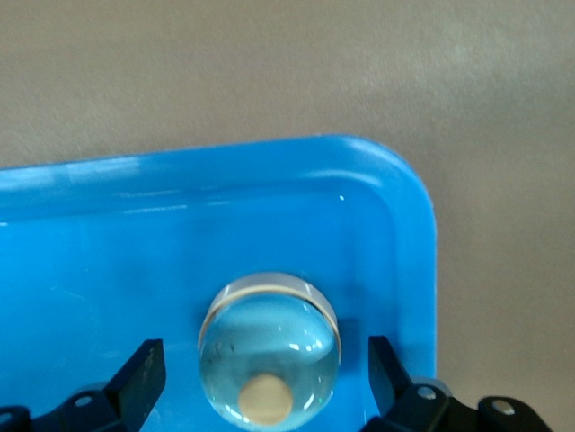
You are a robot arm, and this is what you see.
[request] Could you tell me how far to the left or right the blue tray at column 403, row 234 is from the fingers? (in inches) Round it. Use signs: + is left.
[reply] -2
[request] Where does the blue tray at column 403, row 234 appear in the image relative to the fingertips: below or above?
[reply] above
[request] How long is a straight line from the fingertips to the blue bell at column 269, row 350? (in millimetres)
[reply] 40
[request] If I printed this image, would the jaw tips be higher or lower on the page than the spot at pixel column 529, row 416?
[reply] higher
